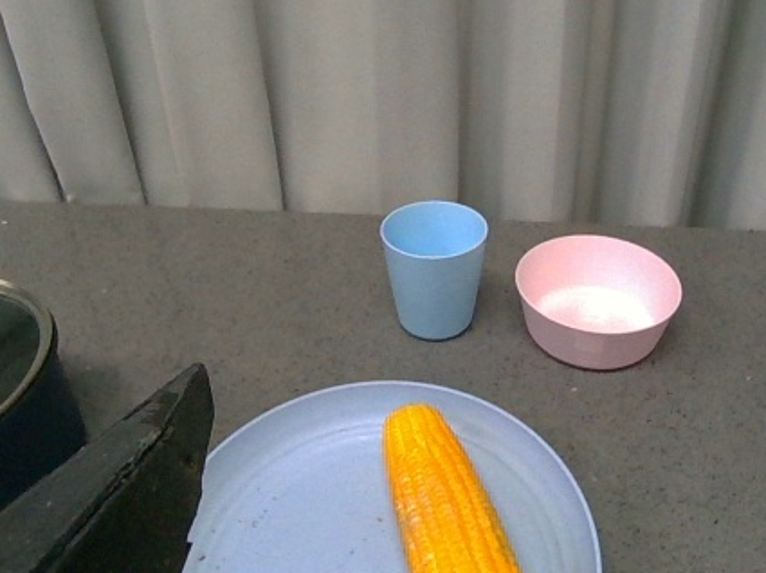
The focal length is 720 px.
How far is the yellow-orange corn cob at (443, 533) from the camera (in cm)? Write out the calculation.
True size ≈ 4.7 cm
Edges: (404, 545), (498, 518)
Size in the image = √((498 − 404)² + (545 − 518)²) = 98 px
Depth = focal length × true size ÷ size in the image = 720 × 4.7 ÷ 98 = 34.5 cm
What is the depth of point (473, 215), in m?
0.538
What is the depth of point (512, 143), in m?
0.673
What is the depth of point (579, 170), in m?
0.703
